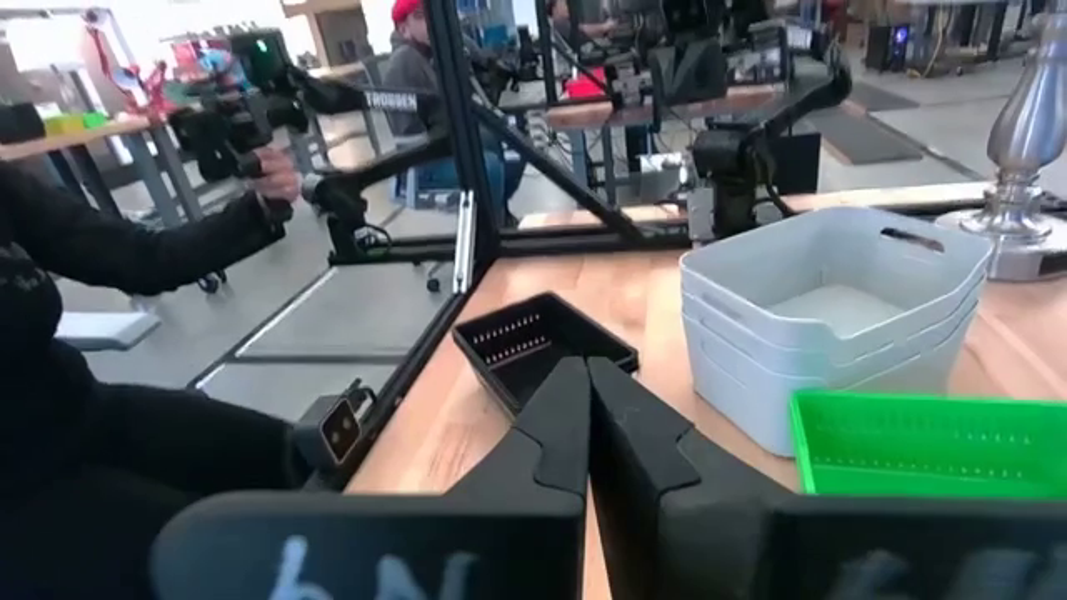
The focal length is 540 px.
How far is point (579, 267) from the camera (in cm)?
75.6
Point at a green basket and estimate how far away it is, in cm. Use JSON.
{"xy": [884, 444], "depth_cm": 34.9}
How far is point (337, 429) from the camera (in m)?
0.447
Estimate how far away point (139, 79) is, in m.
3.010
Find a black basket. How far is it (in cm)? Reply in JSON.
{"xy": [517, 340], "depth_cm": 55.3}
